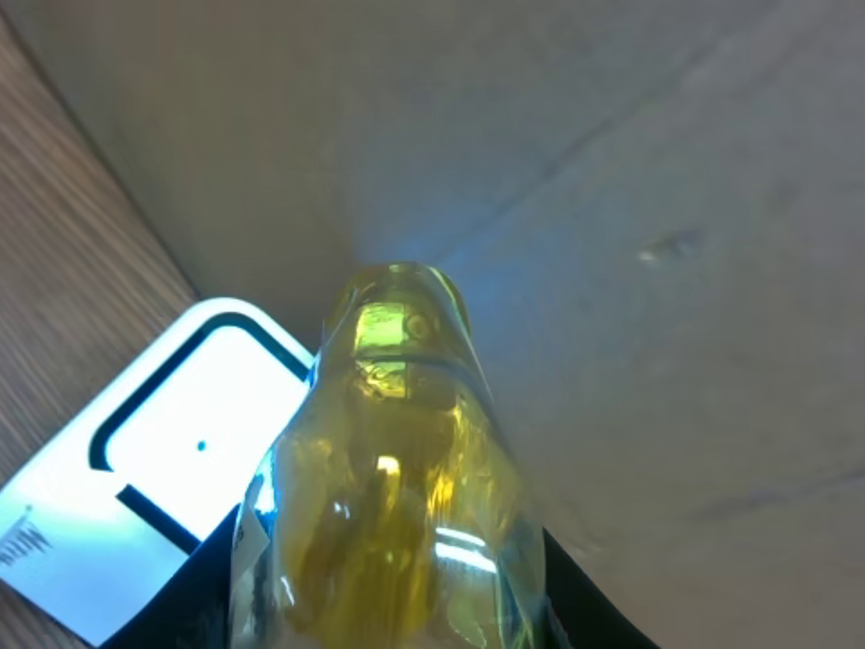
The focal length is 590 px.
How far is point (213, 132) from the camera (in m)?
0.304
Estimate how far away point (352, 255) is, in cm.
28.2
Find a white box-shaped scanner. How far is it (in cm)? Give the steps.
Pixel: (161, 460)
Opposite edges: (27, 599), (275, 322)
Apparent size = sqrt((275 - 27)^2 + (599 - 322)^2) = 372 px
Physical size: about 13.9 cm
Depth = focal length * physical size / apparent size = 590 * 13.9 / 372 = 22.0 cm
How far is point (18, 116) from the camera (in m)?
0.323
